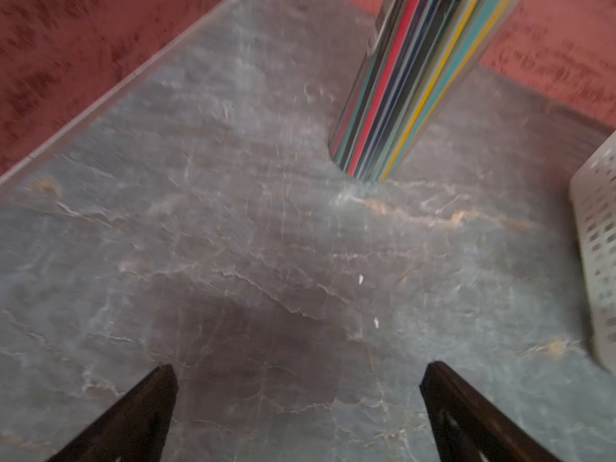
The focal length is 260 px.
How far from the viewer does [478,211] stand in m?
0.247

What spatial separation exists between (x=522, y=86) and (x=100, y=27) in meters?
0.517

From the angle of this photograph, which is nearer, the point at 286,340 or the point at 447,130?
the point at 286,340

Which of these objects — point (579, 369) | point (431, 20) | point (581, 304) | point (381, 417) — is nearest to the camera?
point (431, 20)

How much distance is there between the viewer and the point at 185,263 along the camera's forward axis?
16.7 centimetres

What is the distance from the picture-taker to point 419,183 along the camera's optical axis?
9.72 inches

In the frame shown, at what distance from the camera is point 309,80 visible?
278 mm

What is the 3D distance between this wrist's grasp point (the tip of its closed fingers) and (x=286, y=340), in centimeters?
6.8

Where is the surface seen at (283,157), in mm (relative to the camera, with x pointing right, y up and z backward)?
(-22, 60, -224)

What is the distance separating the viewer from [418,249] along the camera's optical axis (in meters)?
0.213

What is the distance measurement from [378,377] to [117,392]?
14.7cm

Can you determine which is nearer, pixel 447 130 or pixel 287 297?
pixel 287 297

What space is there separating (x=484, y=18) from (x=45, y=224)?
0.885 feet

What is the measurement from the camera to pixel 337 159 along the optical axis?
0.748 feet

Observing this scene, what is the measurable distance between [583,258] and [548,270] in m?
0.038

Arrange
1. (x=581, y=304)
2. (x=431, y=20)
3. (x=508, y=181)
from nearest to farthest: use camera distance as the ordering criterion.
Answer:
(x=431, y=20)
(x=581, y=304)
(x=508, y=181)

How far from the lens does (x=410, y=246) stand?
212 mm

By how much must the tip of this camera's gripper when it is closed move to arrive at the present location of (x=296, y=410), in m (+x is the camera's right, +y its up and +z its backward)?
(-0.004, -0.045, -0.051)

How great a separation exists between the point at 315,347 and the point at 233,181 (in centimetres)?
12.9

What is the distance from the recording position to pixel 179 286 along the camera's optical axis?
0.526 ft

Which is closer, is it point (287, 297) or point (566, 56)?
point (287, 297)

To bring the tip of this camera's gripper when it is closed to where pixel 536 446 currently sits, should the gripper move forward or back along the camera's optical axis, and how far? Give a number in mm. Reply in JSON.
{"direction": "back", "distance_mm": 34}

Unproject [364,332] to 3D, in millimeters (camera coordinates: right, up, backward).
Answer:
(37, -63, -174)

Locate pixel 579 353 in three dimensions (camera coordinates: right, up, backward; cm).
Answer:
(20.6, -8.7, -20.5)

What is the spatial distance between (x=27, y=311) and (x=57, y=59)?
0.206 meters

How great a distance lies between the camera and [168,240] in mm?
171

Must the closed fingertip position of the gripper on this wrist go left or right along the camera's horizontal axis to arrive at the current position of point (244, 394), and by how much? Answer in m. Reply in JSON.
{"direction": "left", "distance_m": 0.033}
